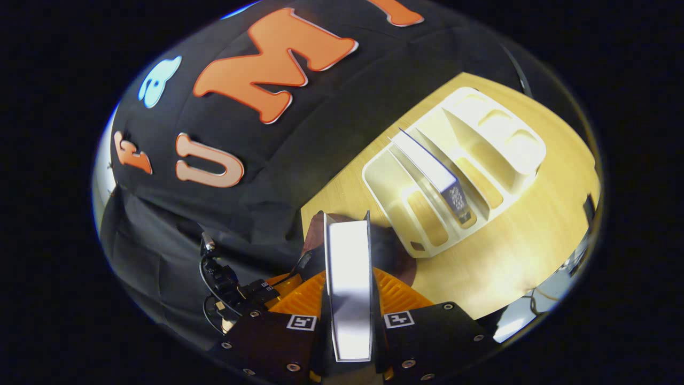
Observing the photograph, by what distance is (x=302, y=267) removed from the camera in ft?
0.912

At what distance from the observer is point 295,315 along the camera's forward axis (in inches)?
2.62

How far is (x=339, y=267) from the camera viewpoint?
0.383ft

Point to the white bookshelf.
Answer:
(453,170)

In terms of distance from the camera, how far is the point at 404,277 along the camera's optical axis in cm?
35.4

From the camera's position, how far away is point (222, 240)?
0.701 metres

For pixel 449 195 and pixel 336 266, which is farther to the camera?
pixel 449 195

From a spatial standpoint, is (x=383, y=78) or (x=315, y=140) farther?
(x=315, y=140)

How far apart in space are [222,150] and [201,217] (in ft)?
1.305

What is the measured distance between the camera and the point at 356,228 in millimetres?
125

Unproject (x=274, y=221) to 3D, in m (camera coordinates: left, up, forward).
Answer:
(0.330, -0.131, 0.776)

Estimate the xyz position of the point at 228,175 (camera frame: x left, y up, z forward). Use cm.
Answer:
(39.5, 8.5, 49.4)

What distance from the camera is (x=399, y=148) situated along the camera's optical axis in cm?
26.4

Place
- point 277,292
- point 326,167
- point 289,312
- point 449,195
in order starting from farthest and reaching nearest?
point 326,167, point 277,292, point 449,195, point 289,312

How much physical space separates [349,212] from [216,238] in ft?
2.292

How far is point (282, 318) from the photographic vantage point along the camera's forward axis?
0.205ft

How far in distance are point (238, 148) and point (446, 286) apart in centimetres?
71.4

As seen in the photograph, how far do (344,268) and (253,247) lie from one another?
85.7cm
